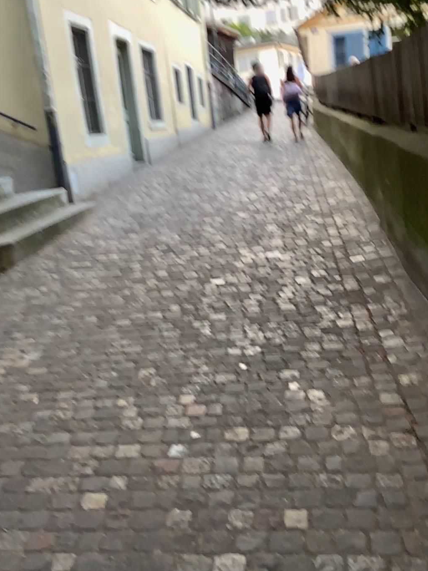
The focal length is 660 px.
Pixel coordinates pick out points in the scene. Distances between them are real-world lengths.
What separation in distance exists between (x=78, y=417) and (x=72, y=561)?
91 cm

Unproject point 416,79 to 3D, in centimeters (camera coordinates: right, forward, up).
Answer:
(118, 378, 121)

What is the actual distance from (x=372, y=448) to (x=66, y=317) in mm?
2328

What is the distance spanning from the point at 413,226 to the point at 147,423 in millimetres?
1967

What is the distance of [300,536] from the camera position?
6.89ft

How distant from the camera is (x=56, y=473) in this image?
2.57m

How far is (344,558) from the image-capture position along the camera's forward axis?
1991 millimetres

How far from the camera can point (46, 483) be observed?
8.25 feet

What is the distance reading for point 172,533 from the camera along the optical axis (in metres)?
2.18

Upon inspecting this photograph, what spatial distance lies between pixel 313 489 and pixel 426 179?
190 cm

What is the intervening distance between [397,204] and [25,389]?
2.46 m

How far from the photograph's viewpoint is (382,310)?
375 cm

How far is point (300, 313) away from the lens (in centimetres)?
386

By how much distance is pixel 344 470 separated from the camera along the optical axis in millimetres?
2397

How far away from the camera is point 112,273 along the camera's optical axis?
5014 millimetres

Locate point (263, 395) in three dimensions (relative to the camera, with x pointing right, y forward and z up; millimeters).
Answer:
(220, 2981, -490)

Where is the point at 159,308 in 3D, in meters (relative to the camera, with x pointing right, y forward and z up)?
(-0.34, 4.22, -0.14)
